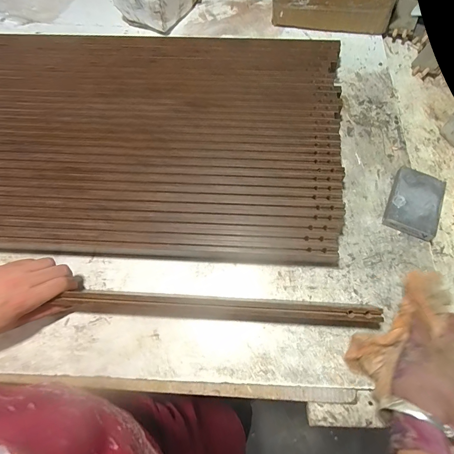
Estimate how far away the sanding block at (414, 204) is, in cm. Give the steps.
Edges: (425, 173), (407, 234)
Actual size ~ 9.6 cm
Size in the image = sqrt((425 - 407)**2 + (234 - 173)**2) = 64 px
Focal length ~ 280 px
Distance = focal length * actual size / size in the image = 280 * 9.6 / 64 = 42.0 cm
